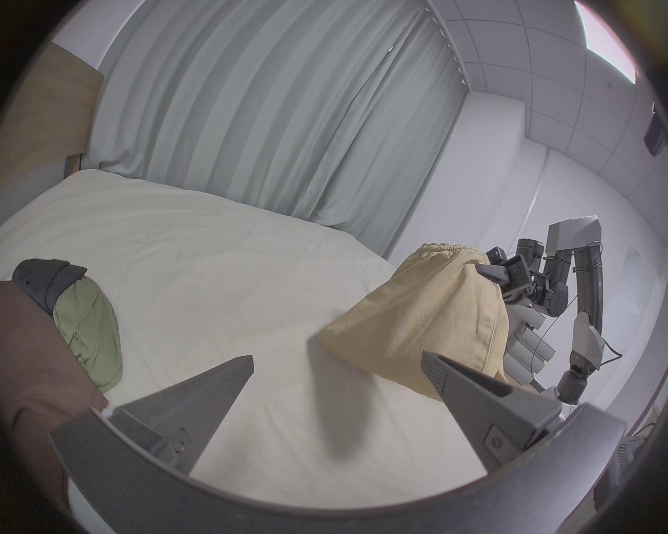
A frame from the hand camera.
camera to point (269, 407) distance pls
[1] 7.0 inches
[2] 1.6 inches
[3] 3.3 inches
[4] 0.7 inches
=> [1]
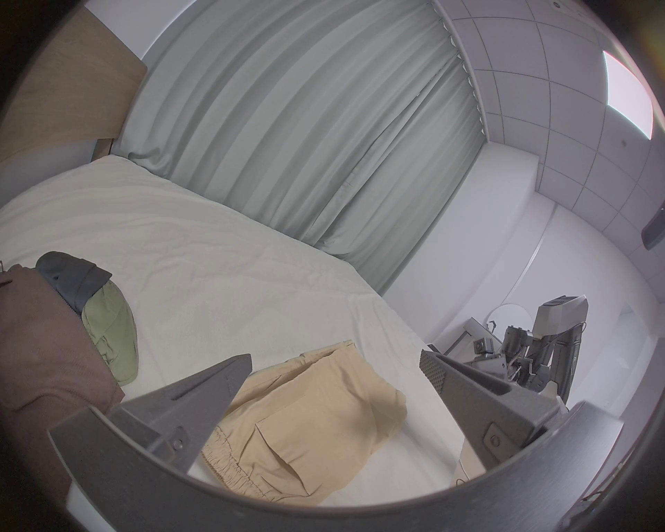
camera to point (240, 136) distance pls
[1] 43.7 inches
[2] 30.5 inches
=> [2]
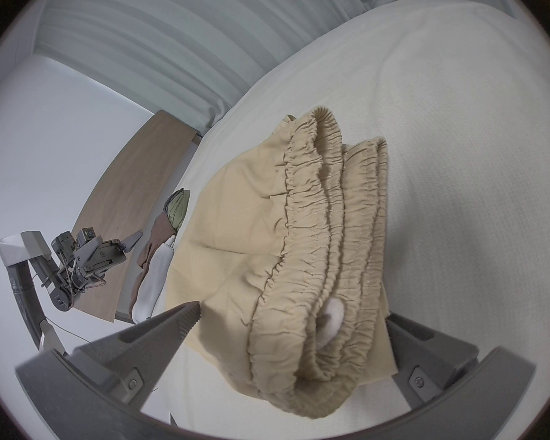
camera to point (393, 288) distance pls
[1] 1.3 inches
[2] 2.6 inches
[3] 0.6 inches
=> [2]
